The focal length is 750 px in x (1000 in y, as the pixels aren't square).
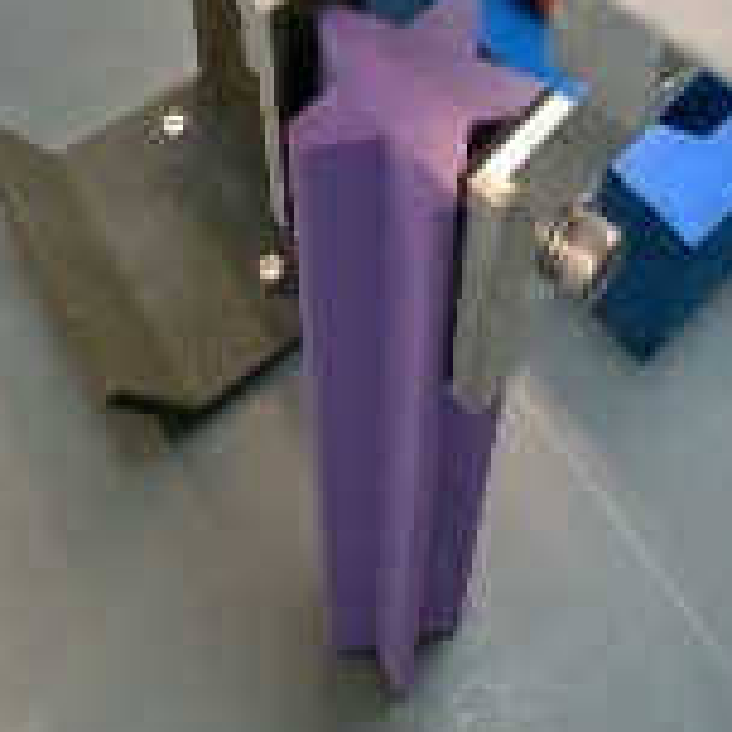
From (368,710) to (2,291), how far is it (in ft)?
0.62

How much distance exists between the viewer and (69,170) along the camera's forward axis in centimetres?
31.3

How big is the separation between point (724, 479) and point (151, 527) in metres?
0.20

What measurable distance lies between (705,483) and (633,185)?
0.272 feet

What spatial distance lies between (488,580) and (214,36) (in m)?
0.20

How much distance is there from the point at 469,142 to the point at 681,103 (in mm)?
221

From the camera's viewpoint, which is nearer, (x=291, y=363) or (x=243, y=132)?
(x=291, y=363)

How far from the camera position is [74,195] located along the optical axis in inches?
11.98

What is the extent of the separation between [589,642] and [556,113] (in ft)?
0.54

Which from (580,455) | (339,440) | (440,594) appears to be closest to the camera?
(339,440)

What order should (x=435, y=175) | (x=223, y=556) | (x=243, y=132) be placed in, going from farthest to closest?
(x=243, y=132) → (x=223, y=556) → (x=435, y=175)

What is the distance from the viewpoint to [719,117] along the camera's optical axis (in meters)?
0.30

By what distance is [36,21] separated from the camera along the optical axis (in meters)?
0.37

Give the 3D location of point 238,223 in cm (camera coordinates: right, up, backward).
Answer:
(-5.1, 4.2, -30.3)

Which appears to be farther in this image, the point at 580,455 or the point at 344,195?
the point at 580,455

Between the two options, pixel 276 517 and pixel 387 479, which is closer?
pixel 387 479

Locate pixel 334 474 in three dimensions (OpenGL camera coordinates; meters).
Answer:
(-0.008, -0.020, -0.180)

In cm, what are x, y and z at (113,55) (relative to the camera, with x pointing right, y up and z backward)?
(-12.0, 11.0, -35.9)

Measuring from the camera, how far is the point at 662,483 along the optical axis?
0.866 feet

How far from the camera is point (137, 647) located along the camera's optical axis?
0.23 m

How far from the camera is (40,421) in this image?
26.8 centimetres

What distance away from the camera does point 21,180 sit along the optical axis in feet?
0.91

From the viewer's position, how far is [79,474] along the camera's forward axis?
0.850 ft
